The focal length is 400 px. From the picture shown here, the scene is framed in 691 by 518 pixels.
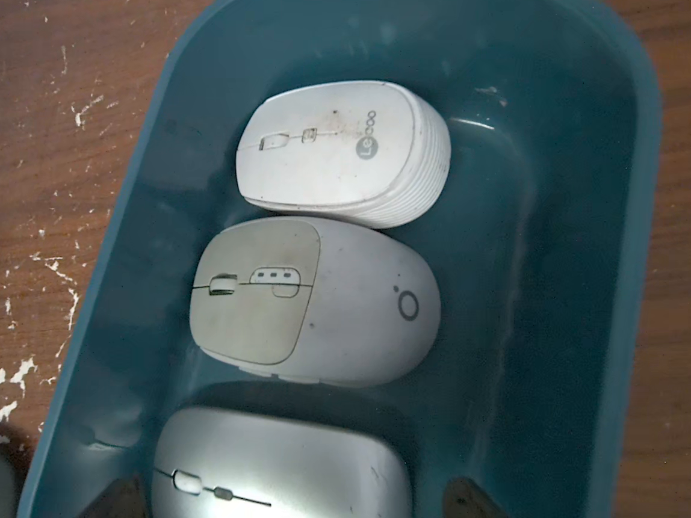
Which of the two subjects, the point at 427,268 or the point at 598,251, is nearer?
the point at 598,251

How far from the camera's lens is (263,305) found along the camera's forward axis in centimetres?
15.1

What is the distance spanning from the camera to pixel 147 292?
0.16 metres

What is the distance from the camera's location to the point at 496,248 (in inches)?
7.25

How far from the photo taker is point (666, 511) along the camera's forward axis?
15.9 cm

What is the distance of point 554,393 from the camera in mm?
137

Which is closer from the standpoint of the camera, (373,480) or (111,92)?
(373,480)

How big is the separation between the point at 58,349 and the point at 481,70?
24.1 cm

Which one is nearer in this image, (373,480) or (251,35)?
(373,480)

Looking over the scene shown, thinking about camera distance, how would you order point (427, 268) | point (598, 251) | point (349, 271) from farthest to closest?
point (427, 268) > point (349, 271) > point (598, 251)

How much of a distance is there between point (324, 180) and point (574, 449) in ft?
0.39

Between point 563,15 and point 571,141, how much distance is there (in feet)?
0.13

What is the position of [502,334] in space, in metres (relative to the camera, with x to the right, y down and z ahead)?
(0.062, 0.029, 0.175)

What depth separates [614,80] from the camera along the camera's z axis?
0.443ft

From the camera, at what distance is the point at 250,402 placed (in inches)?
7.12

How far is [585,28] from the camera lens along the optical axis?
13.7 cm

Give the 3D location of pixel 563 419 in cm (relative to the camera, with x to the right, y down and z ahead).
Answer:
(6.2, 4.4, 12.8)

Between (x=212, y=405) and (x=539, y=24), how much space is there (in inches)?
7.42

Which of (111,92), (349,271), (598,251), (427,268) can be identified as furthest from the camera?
(111,92)

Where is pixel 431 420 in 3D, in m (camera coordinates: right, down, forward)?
(0.034, 0.062, 0.171)

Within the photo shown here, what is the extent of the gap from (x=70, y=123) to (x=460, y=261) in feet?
0.79

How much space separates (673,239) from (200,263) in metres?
0.19

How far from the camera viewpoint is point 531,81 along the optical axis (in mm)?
165
